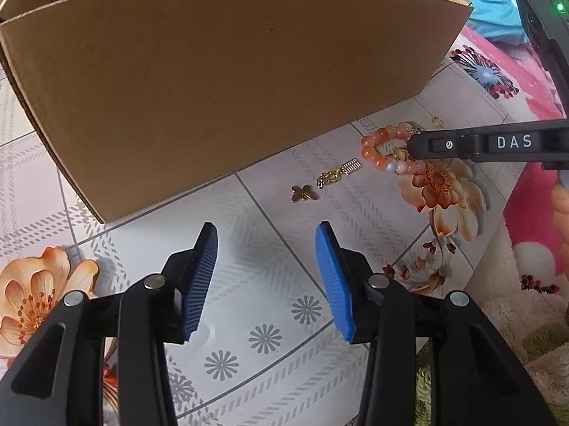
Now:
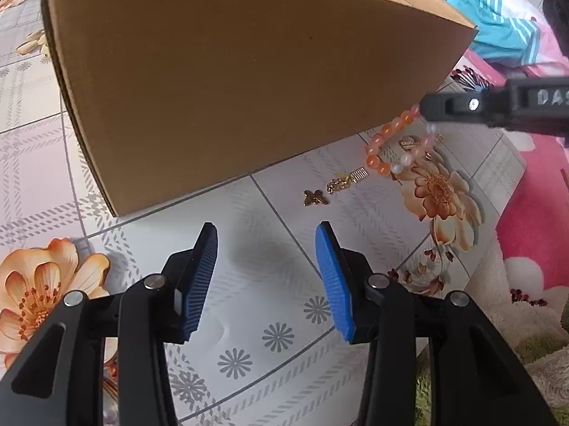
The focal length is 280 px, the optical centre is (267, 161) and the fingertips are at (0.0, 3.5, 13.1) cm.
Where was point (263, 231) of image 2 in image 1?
[248, 231]
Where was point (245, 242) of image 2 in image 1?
[230, 242]
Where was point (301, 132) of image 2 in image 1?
[283, 127]
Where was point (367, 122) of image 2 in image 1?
[360, 111]
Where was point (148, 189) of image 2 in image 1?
[130, 195]
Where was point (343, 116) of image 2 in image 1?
[329, 106]
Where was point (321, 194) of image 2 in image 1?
[310, 189]
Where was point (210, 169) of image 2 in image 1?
[189, 171]
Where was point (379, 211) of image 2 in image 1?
[374, 204]
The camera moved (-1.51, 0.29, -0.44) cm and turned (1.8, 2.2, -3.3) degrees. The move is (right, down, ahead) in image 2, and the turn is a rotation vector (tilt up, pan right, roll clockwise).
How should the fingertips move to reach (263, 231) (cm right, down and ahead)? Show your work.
In image 1: (248, 231)
Lens distortion: small
Without the rotation = (248, 231) rotated by (-1.8, -2.2, 3.3) degrees = (233, 239)
Parallax in x = 233 − 263 = -30 px
Pixels from centre = 233 − 267 = -34 px
Depth = (focal length × move right − pixels from centre × move ahead) / parallax = (280 × (-1.51) − (-34) × (-0.44)) / (-30) = (-422.8 − 14.96) / (-30) = -437.76 / (-30) = 14.6 cm
Right of the camera = (x − centre x) × depth / focal length = (263 − 267) × 14.6 / 280 = -0.2 cm
Down from the camera = (y − centre y) × depth / focal length = (231 − 161) × 14.6 / 280 = 3.6 cm
From the fingertips = (right, down, depth) − fingertips = (-0.2, 3.6, 14.6) − (0.0, 3.5, 13.1) = (-0.2, 0.1, 1.5) cm
Between the fingers? maybe
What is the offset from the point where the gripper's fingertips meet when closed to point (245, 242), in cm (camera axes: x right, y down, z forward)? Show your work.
In image 1: (230, 242)
Lens distortion: small
Without the rotation = (230, 242) rotated by (-1.8, -2.2, 3.3) degrees = (214, 250)
Parallax in x = 214 − 245 = -31 px
Pixels from centre = 214 − 267 = -53 px
Depth = (focal length × move right − pixels from centre × move ahead) / parallax = (280 × (-1.51) − (-53) × (-0.44)) / (-31) = (-422.8 − 23.32) / (-31) = -446.12 / (-31) = 14.4 cm
Right of the camera ≈ -1.2 cm
Down from the camera ≈ 4.3 cm
From the fingertips = (right, down, depth) − fingertips = (-1.2, 4.3, 14.4) − (0.0, 3.5, 13.1) = (-1.2, 0.8, 1.3) cm
Between the fingers? maybe
